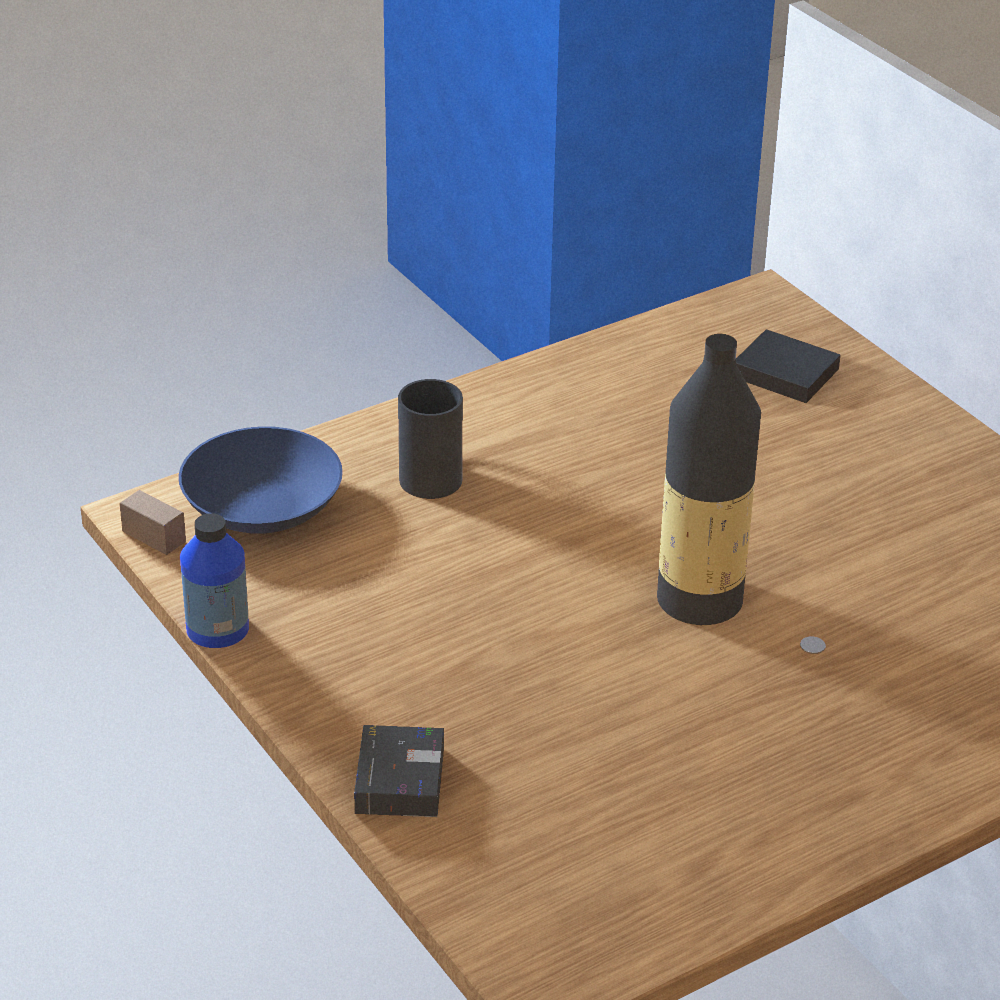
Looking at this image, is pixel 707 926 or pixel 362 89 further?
pixel 362 89

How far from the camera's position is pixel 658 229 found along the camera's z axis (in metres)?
4.27

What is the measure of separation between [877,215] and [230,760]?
54.82 inches

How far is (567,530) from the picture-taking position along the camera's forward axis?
8.257 ft

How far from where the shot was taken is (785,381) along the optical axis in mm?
2711

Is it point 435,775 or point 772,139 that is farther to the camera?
point 772,139

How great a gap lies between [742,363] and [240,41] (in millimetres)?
3041

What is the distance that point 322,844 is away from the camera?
344.0cm

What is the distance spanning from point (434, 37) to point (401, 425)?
6.235ft

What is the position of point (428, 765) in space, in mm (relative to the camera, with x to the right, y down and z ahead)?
(-66, 244, 2187)

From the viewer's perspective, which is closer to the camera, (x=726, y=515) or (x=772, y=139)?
(x=726, y=515)

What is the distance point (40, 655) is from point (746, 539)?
1.72 m

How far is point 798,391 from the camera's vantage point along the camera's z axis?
2.71 meters

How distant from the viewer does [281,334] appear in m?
4.52

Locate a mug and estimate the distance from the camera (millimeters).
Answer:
(430, 438), 2510 millimeters

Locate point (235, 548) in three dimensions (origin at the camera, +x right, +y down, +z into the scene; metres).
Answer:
(-0.258, 0.047, 2.318)

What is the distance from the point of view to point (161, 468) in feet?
13.67

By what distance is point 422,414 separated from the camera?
8.181 ft
